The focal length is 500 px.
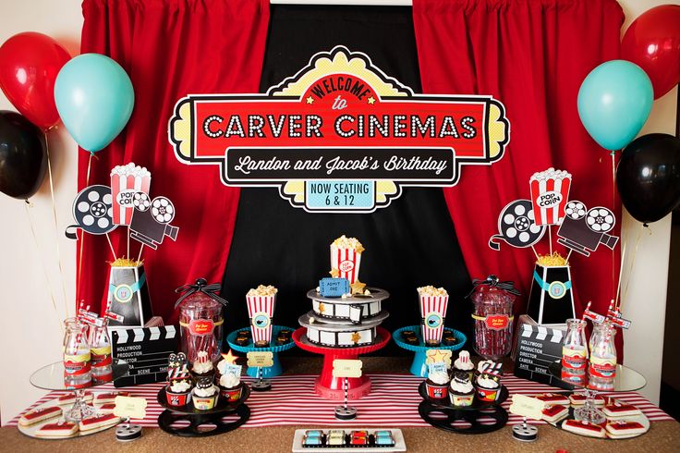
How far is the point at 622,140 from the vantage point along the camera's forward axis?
2535 mm

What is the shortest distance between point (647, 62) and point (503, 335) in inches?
62.9

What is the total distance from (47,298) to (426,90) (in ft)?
7.96

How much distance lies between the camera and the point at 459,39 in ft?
9.02

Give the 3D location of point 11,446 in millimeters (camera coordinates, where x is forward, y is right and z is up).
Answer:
(1890, -1244, -835)

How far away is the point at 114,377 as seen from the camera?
221cm

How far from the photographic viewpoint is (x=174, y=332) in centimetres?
244

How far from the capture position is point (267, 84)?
2.80 metres

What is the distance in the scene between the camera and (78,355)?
1999 millimetres

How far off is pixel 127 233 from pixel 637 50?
2887 millimetres

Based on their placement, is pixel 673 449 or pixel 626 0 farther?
pixel 626 0

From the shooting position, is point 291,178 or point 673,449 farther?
point 291,178

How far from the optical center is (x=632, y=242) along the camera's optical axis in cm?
289

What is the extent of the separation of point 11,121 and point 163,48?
0.84m

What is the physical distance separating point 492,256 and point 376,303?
32.5 inches

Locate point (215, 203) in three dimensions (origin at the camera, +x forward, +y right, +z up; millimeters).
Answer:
(2785, -694, 126)

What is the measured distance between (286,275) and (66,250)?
124cm

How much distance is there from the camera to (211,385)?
6.66 ft

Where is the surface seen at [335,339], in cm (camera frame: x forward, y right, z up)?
(229, -2, -52)

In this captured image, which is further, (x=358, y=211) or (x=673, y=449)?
(x=358, y=211)

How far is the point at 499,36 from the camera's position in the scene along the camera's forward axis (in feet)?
9.14
